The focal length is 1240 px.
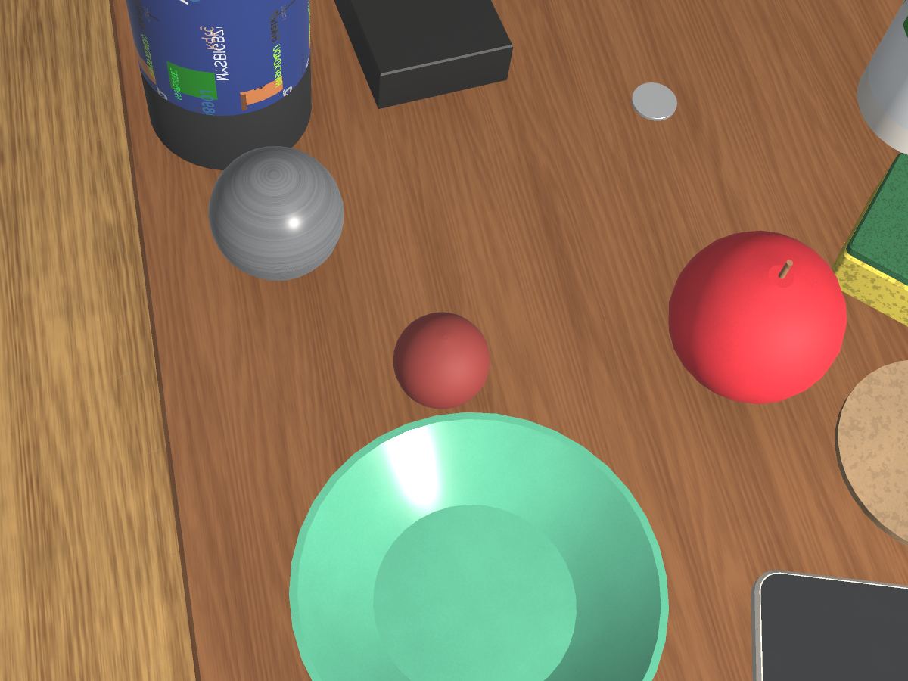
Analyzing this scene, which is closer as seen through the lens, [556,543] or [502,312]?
[556,543]

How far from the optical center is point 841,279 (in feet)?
1.830

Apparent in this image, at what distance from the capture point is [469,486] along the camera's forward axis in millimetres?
497

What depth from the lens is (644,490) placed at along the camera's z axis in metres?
0.511

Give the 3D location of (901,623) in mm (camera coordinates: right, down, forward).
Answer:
(175, 111, 485)

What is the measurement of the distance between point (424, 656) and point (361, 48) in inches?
11.36

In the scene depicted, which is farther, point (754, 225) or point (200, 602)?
point (754, 225)

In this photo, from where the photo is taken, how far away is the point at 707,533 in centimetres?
50.4

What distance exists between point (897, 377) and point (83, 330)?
993 millimetres

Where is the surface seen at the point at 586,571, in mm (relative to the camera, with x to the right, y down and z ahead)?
(52, 90, 485)

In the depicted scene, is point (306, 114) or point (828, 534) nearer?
point (828, 534)

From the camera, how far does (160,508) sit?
125.1 cm

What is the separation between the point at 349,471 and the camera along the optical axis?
0.478m

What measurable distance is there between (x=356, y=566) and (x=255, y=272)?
0.424 ft

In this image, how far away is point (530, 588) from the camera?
19.01 inches

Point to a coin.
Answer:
(654, 101)

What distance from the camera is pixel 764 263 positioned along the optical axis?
49.0 cm
